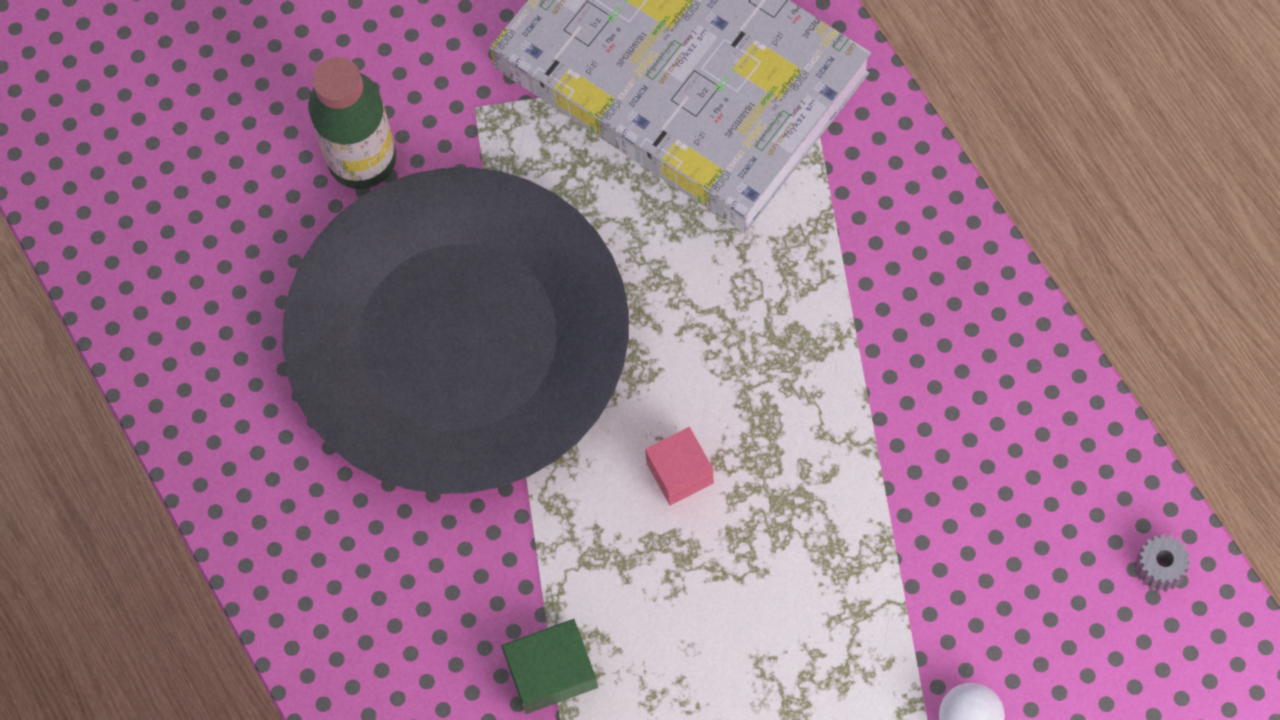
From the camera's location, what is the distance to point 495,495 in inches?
70.69

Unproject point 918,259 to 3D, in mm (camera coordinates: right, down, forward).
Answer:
(183, -66, 1840)

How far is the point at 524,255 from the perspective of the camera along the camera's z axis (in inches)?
72.52

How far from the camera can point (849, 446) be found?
1797 mm

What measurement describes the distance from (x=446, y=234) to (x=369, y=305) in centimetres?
7.0

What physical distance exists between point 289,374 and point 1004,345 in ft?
1.522

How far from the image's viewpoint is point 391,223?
1.845 meters

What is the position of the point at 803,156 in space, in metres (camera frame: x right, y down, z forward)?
(0.109, -0.136, 1.864)

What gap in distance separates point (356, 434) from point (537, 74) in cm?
27.1

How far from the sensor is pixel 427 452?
1794 millimetres

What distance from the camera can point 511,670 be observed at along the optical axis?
1725 mm

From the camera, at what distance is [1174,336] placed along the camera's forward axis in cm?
255.4

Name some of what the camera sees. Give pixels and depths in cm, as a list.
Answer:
- gear (1166, 554): 175.3 cm
- block (550, 666): 172.5 cm

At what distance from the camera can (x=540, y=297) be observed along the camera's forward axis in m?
1.834

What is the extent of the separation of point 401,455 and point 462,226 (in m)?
0.164
